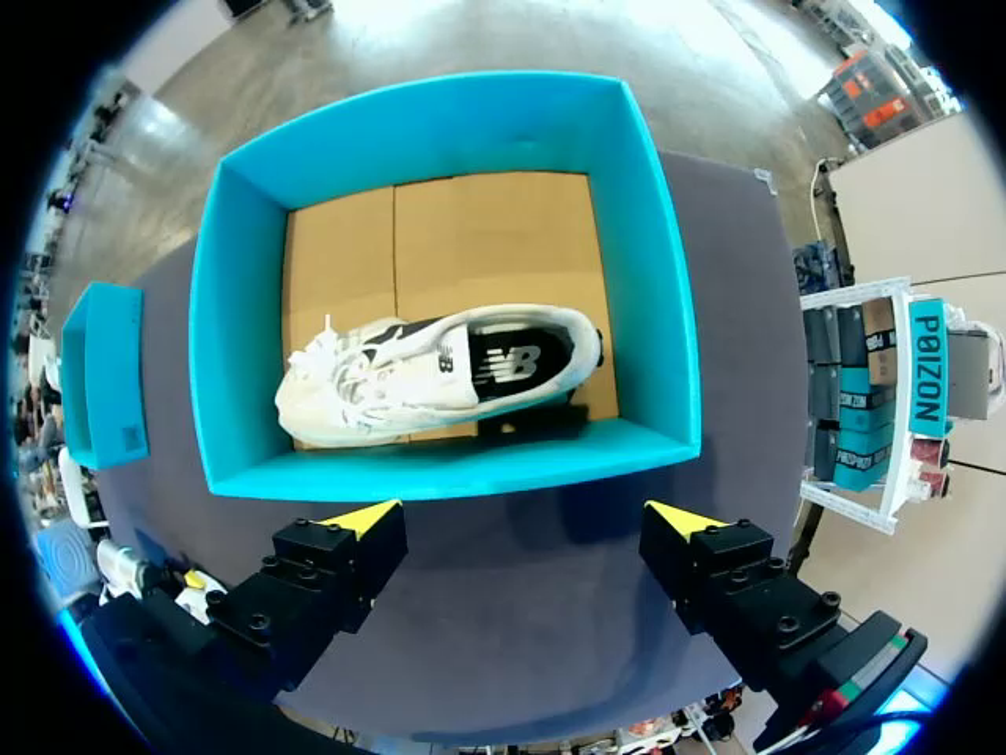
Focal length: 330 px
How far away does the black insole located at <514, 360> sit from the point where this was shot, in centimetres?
26.7 cm.
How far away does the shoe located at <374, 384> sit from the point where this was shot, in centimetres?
21.7 cm.
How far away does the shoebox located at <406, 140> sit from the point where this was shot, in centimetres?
22.7 cm.
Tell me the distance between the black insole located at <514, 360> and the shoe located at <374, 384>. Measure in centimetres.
11.1 cm.
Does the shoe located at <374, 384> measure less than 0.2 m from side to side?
Yes.
